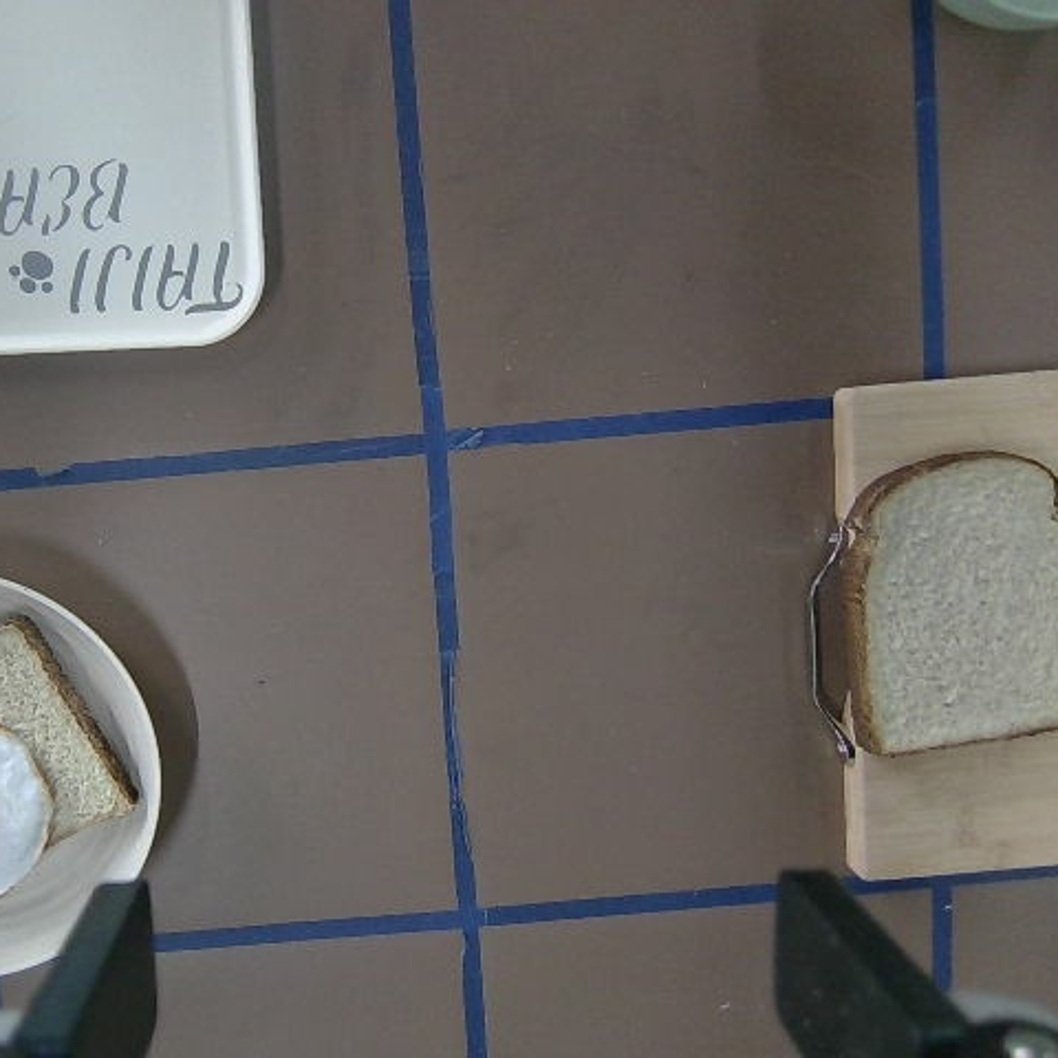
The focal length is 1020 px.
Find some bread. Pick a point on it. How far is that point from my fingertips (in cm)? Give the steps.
Where the fingertips would meet: at (458, 905), depth ≈ 16.0 cm
Bread: at (962, 552), depth ≈ 46.2 cm
Ahead = object depth - fingertip depth = 46.2 - 16.0 = 30.2 cm
Right of the fingertips ≈ 24.9 cm
Down from the fingertips ≈ -4.6 cm
Straight-line distance = √(ahead² + right² + down²) = √(30.2² + 24.9² + (-4.6)²) = 39.4 cm
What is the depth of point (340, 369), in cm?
47.9
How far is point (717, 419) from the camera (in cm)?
48.3
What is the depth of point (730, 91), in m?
0.464
